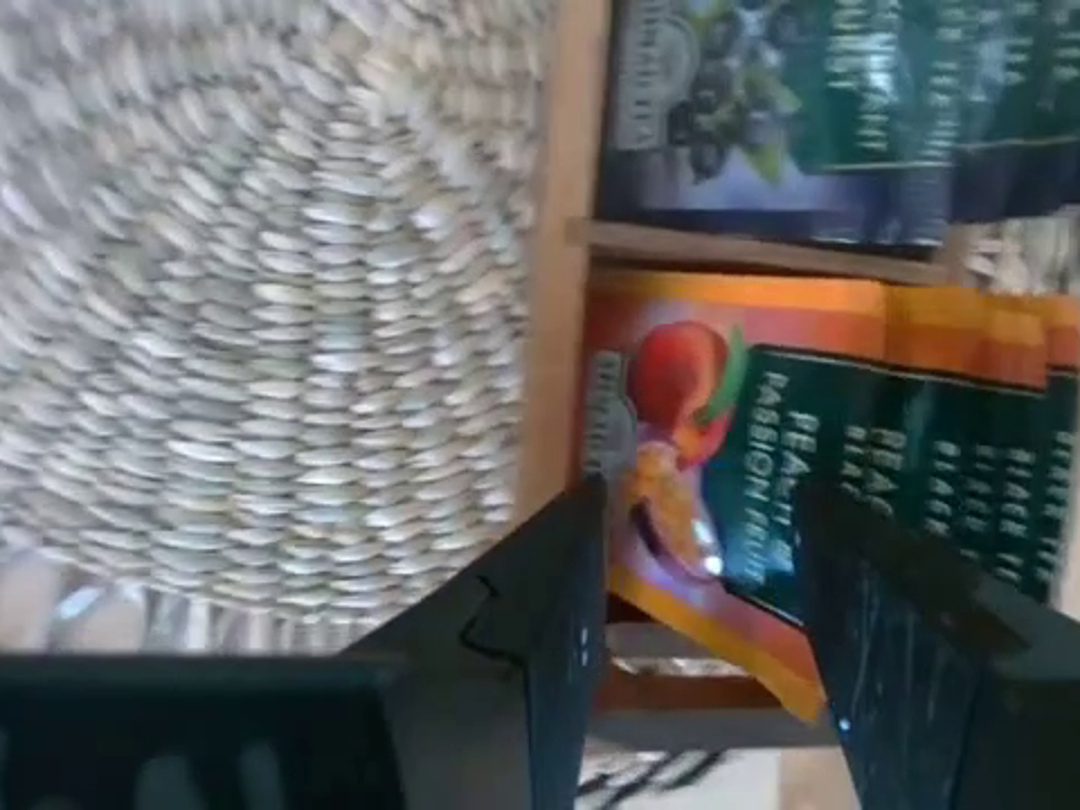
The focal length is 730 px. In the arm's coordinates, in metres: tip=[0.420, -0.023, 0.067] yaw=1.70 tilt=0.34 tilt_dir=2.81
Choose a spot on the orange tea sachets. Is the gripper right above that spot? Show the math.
Orange tea sachets: at (820, 487)
Where the gripper would land: (689, 514)
Offset right in the picture: about 0.014 m
Offset up in the picture: about 0.007 m
Picture right, in the arm's axes = (cos(yaw), sin(yaw)) = (cos(1.70), sin(1.70)) = (-0.129, 0.992)
Picture up, in the arm's axes = (-sin(yaw), cos(yaw)) = (-0.992, -0.129)
Move = offset right * picture right + offset up * picture up = 0.014 * (-0.129, 0.992) + 0.007 * (-0.992, -0.129) = (-0.009, 0.013) m
Target = tip + move = (0.420, -0.023) + (-0.009, 0.013) = (0.411, -0.010) m
Length of the move = sqrt((-0.009)^2 + 0.013^2) = 0.016 m
Lined up (within 0.02 m)? 0.016 < 0.02, so yes
